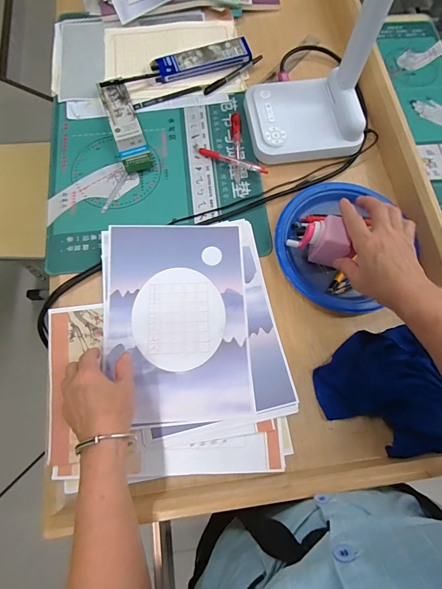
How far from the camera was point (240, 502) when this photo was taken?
390 millimetres

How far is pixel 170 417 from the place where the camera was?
1.482 feet

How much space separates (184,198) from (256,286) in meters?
0.192

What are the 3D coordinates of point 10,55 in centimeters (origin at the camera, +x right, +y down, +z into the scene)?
(-100.8, -114.4, 161.8)

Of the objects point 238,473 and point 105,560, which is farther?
point 238,473

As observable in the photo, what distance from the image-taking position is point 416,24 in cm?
98.8

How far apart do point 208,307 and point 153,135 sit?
1.076 feet

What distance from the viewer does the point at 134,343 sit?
1.579 feet

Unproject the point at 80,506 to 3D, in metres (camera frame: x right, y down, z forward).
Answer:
(-0.134, 0.202, 0.323)

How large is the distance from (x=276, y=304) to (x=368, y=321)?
14.0 centimetres

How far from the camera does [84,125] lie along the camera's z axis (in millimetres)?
598

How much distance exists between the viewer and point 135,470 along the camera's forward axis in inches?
16.92

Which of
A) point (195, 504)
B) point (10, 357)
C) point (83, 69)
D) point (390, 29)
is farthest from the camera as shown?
point (10, 357)

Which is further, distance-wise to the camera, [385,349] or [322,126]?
[322,126]

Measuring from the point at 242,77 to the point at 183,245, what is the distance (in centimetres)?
36.5

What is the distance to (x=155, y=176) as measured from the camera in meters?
0.570

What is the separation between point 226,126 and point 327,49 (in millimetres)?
266

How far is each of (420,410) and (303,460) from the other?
6.34 inches

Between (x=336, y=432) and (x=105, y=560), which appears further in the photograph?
(x=336, y=432)

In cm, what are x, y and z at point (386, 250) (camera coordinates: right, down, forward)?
(19.0, -5.1, 38.9)

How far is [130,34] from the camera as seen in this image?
0.668 metres

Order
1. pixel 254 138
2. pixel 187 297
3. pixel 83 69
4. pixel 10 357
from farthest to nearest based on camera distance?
pixel 10 357, pixel 83 69, pixel 254 138, pixel 187 297

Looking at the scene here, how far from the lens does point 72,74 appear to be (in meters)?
0.631
